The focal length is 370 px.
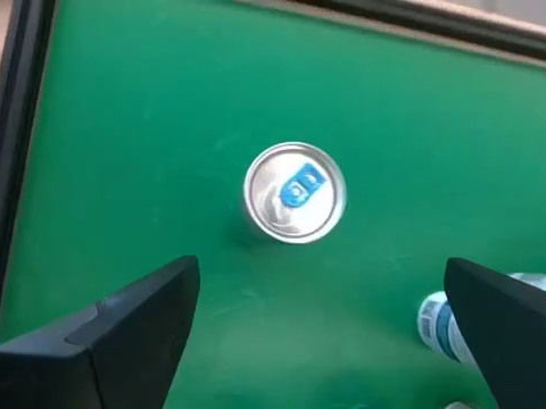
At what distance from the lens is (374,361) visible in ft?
1.03

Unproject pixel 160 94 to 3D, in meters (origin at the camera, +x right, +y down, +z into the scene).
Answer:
(-0.095, -0.093, 0.318)

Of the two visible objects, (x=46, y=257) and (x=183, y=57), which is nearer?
(x=46, y=257)

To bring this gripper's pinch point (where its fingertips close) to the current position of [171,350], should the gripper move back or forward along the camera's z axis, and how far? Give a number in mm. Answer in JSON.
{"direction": "back", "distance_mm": 21}

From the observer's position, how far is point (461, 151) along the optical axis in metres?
0.36

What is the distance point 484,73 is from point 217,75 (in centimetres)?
27.6

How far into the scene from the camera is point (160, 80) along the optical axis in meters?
0.32

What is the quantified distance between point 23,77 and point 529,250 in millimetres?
480

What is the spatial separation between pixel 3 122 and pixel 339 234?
277mm

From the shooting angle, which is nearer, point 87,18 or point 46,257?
point 46,257

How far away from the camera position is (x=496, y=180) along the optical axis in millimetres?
362

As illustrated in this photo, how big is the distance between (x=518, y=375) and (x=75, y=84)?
344 mm

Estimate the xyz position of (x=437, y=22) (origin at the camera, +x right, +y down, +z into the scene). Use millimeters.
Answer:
(164, -182, 359)

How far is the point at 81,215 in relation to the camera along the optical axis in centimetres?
29.2

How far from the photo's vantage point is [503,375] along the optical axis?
8.0 centimetres

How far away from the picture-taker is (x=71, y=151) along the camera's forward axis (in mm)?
298

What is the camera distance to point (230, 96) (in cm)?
32.8

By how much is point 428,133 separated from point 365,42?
0.357 ft

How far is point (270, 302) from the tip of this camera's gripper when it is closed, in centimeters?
20.7

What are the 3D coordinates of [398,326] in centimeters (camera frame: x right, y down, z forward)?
(11.3, 10.9, 32.2)

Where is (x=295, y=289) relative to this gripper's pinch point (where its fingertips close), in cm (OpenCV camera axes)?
(0.4, 5.1, 20.2)

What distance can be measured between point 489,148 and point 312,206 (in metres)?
0.28

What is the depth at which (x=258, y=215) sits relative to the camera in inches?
7.08

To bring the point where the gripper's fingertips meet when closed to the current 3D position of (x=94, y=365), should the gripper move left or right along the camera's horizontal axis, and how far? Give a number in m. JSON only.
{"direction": "left", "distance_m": 0.044}
